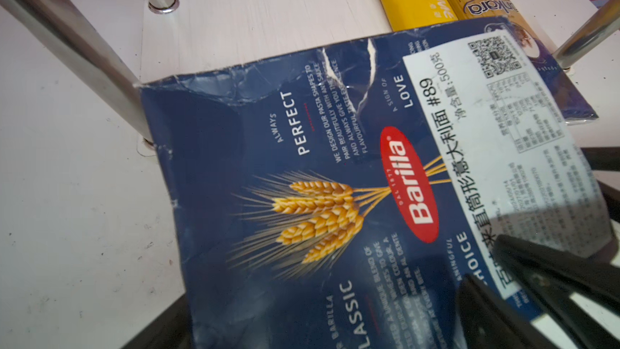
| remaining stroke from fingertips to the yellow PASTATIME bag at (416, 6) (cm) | 25.6 |
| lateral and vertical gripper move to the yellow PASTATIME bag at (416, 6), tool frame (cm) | right by 9.3, up by 10.5 |
